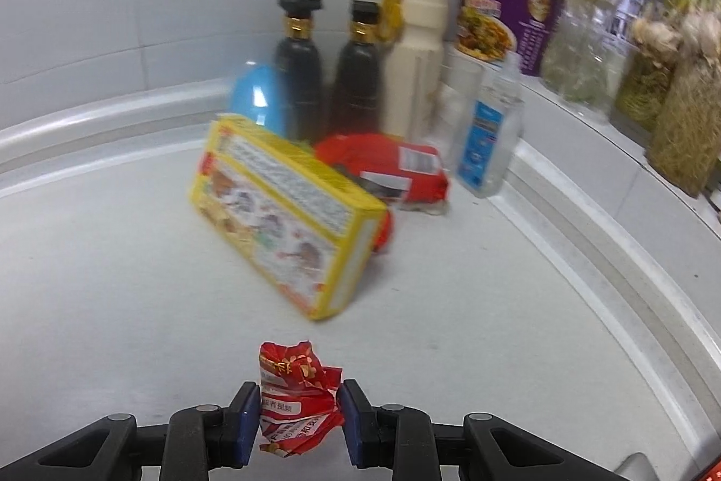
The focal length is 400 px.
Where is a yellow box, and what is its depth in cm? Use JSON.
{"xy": [284, 217], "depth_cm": 23.3}
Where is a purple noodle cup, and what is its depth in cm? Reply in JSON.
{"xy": [506, 22], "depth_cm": 30.1}
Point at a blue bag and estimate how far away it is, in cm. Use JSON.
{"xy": [260, 93], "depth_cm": 30.7}
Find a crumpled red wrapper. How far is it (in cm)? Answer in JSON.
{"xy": [295, 395], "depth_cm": 12.5}
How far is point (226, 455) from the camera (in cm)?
8.6
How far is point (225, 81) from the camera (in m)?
0.373
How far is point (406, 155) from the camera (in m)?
0.293
